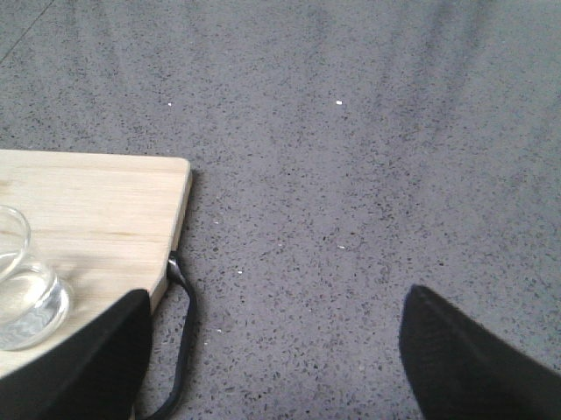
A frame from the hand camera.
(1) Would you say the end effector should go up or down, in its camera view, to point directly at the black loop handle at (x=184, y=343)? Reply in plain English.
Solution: From the wrist cam's viewpoint, getting the tool on the black loop handle at (x=184, y=343) means going down.
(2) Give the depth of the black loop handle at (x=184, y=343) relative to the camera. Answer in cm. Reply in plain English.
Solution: The camera sees the black loop handle at (x=184, y=343) at a depth of 23.4 centimetres.
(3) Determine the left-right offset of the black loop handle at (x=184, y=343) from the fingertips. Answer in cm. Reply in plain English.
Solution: Measured left/right from the fingertips, the black loop handle at (x=184, y=343) sits 5.3 centimetres to the left.
